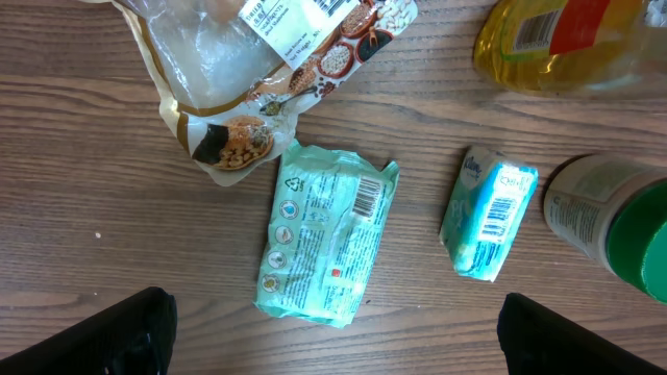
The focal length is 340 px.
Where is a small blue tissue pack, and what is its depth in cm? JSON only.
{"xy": [496, 181], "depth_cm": 18.7}
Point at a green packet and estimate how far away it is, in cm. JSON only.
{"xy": [335, 193], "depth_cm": 21.7}
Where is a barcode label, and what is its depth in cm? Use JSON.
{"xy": [369, 191], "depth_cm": 21.8}
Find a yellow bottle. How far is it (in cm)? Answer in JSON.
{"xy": [561, 47], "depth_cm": 13.6}
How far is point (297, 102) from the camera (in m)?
0.186
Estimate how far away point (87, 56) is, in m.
0.209
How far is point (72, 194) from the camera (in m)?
0.236
